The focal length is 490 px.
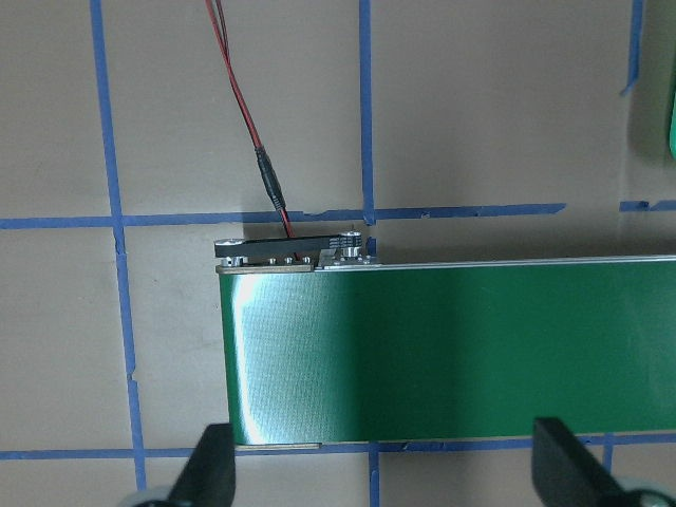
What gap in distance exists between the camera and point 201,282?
47.6cm

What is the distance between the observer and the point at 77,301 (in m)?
0.479

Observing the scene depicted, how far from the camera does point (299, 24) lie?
439 millimetres

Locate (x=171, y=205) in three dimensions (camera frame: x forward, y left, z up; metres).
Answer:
(0.464, 0.160, 0.047)

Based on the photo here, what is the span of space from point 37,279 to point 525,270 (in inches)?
17.80

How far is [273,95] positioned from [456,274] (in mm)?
230

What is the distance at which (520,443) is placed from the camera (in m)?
0.501

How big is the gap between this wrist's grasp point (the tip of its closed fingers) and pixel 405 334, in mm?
253

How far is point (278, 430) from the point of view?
1.387 feet

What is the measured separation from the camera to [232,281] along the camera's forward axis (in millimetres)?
402

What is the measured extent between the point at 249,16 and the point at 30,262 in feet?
1.027

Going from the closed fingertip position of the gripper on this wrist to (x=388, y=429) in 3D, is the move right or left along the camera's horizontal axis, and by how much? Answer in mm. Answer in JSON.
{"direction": "right", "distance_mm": 28}

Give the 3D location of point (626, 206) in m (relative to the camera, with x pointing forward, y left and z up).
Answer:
(0.464, -0.271, 0.047)

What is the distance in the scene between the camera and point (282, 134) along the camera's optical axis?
0.454 m

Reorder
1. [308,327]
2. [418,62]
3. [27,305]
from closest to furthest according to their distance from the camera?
[308,327], [418,62], [27,305]

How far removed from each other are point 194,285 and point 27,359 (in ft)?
0.613

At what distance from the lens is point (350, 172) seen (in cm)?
46.0

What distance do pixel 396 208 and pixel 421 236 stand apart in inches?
1.42

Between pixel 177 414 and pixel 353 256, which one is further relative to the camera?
pixel 177 414

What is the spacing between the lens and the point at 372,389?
417 mm

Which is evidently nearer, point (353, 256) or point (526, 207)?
point (353, 256)

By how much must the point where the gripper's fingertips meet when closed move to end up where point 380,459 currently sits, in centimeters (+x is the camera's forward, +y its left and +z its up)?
(34.5, -2.9, -15.3)

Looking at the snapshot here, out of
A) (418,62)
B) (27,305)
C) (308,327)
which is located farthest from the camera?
(27,305)

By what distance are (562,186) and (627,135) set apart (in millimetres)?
74

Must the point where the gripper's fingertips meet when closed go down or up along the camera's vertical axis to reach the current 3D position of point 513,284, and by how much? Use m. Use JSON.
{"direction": "up", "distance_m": 0.034}

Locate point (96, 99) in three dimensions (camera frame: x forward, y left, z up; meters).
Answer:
(0.449, 0.224, 0.143)
